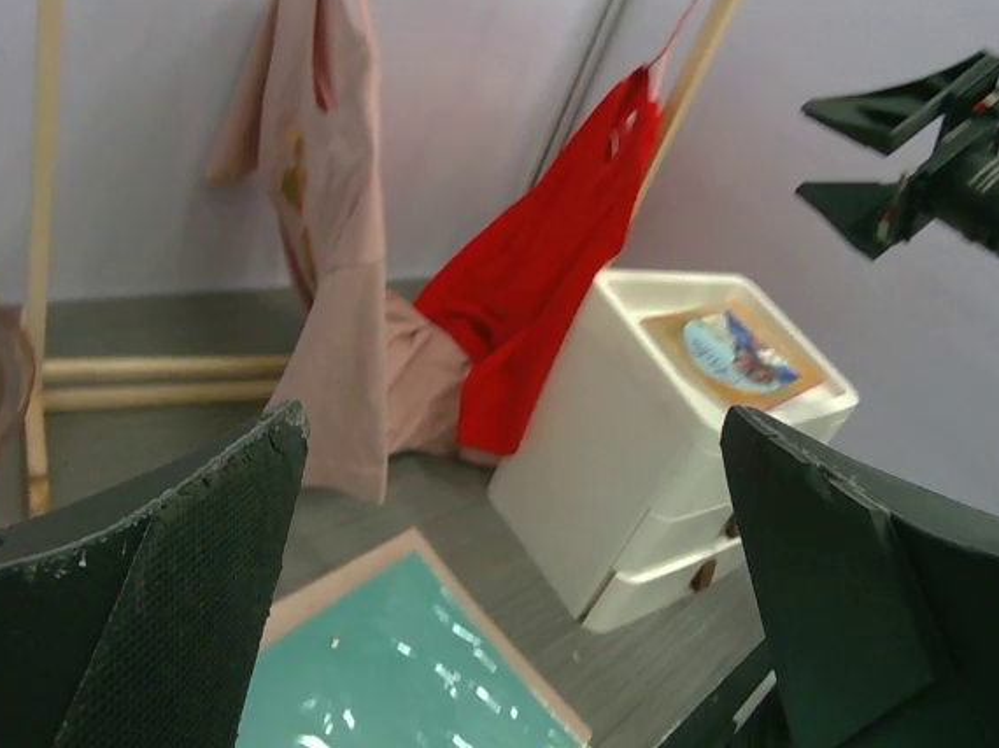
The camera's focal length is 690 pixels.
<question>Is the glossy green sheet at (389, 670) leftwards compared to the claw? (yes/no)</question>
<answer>yes</answer>
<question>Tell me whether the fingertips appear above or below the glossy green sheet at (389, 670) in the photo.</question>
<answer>above</answer>
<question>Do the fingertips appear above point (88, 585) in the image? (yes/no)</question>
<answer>yes</answer>
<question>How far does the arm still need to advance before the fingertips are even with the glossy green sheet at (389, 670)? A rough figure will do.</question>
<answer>approx. 5 cm</answer>
